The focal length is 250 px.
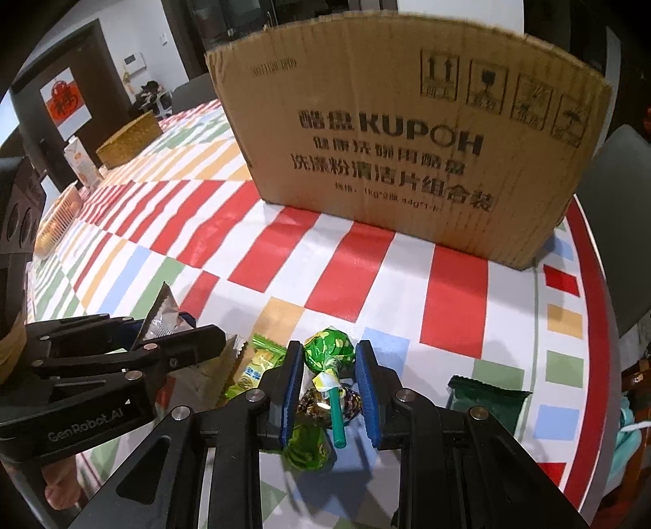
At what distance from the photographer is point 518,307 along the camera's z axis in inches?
5.27

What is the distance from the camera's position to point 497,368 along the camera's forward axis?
4.64 inches

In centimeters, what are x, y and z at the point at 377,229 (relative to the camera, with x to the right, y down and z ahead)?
(3.7, -3.9, 18.6)

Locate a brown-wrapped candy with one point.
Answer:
(321, 405)

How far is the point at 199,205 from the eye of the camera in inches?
9.74

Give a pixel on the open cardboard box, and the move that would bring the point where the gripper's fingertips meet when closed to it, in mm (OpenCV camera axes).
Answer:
(407, 134), offset (39, -111, -21)

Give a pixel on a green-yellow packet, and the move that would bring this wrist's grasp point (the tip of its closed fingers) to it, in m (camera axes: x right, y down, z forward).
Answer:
(256, 361), offset (-0.041, 0.008, 0.000)

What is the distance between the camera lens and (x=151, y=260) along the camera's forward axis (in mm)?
214

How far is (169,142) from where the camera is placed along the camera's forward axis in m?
0.448

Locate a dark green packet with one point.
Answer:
(484, 401)

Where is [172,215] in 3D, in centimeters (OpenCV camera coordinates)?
(-18.7, -7.8, 25.1)

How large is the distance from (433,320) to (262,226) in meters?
0.154

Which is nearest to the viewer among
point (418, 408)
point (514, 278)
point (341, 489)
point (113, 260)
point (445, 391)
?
point (418, 408)

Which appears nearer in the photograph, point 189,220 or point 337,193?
point 337,193

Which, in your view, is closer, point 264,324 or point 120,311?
point 264,324

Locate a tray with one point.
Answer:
(56, 219)

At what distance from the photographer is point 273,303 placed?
0.543 ft

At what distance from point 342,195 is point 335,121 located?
5.9cm

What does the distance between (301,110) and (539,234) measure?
160 millimetres

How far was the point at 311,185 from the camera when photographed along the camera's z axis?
0.580 ft

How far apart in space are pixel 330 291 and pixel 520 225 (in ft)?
0.424

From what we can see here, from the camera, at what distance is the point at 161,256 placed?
214mm

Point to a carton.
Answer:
[81,162]
